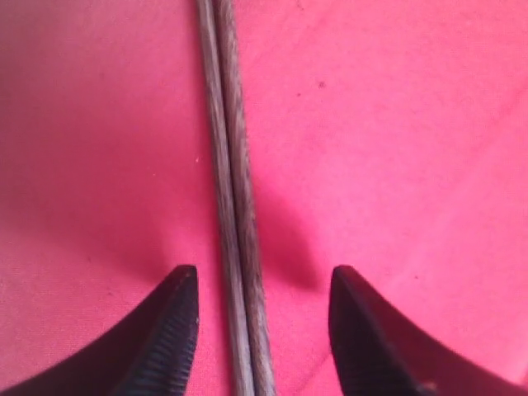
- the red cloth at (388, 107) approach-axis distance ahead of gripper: 1.2 inches
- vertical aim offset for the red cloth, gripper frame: up by 1.9 inches
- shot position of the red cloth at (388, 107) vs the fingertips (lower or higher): higher
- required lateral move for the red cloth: right
